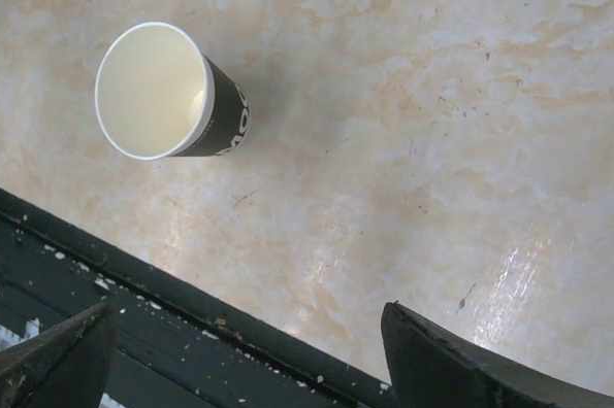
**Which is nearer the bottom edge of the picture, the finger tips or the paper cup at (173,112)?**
The finger tips.

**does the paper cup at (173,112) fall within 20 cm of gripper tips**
No.

